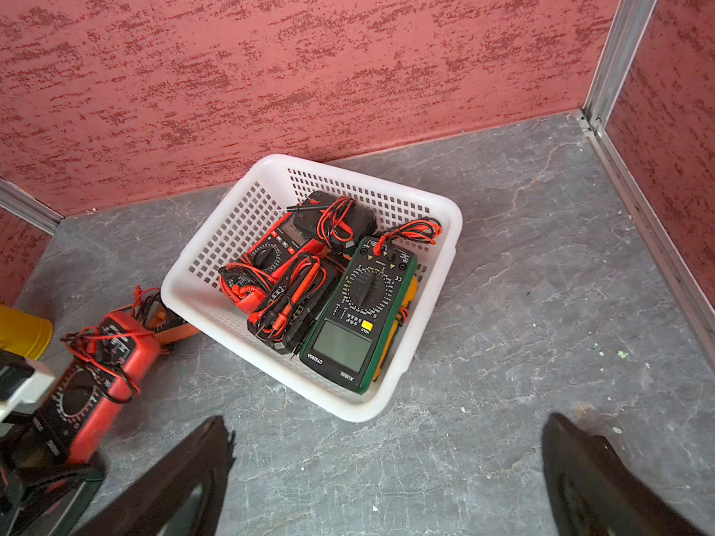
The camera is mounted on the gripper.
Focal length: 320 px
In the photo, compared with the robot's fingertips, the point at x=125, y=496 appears lower.
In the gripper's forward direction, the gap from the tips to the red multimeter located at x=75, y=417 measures 7 inches.
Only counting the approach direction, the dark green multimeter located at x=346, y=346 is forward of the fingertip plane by 9 inches.
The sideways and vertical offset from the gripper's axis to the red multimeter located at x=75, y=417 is 13 inches to the left and 9 inches down.
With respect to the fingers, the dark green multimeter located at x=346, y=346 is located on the left.
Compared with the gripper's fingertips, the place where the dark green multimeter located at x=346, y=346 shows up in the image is higher.
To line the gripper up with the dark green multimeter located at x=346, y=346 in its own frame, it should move 2 inches to the left and 7 inches down.
